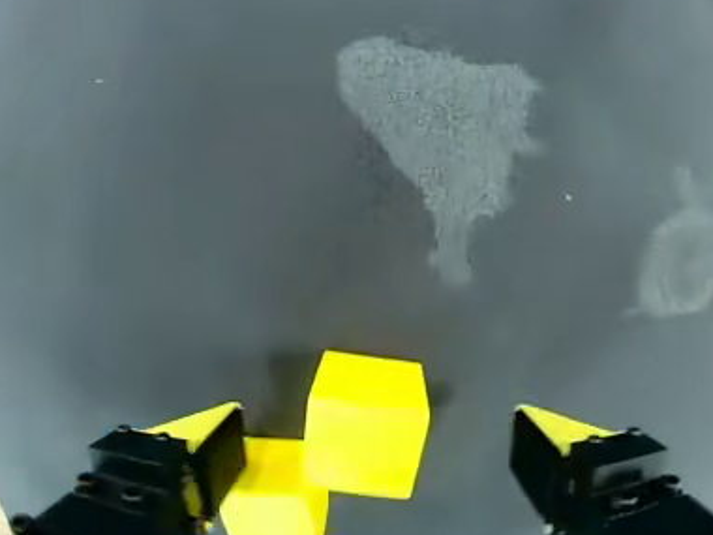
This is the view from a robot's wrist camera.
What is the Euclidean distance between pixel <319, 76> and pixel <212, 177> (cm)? 4.3 cm.
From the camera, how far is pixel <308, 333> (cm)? 11.7 cm.
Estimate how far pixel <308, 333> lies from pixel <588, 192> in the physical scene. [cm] 9.5 cm.
